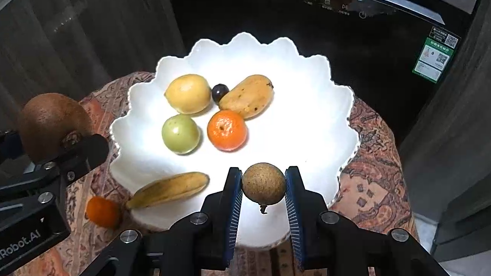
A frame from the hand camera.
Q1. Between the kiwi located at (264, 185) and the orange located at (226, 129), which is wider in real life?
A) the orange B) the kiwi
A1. A

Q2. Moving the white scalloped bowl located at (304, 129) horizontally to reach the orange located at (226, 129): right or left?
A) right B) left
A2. B

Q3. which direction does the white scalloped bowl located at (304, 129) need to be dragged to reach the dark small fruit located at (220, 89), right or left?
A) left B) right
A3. A

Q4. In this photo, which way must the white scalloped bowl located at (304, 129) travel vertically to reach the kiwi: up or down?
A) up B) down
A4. B

